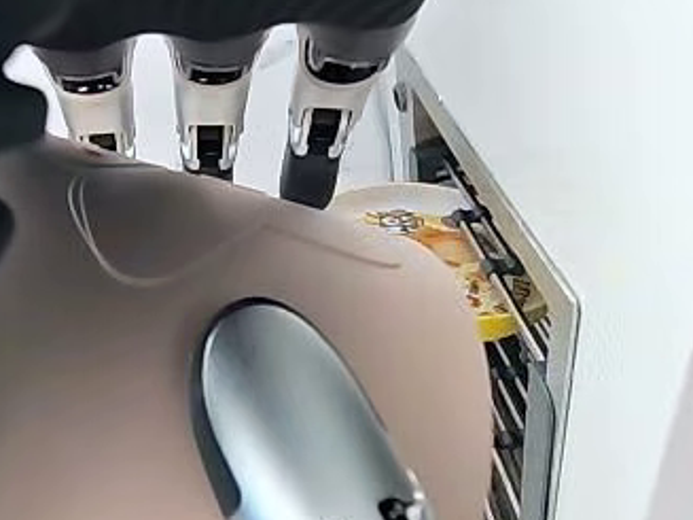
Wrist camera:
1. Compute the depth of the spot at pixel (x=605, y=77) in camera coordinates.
31.7 cm
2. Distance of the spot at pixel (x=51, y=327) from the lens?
8.8 cm
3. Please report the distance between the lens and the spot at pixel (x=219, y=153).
17.4 cm
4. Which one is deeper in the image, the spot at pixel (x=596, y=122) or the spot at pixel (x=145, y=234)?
the spot at pixel (x=596, y=122)
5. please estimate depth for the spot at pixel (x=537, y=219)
41.9 cm
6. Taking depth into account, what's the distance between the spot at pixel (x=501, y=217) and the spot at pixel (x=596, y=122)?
14.9 cm
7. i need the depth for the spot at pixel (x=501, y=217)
47.6 cm
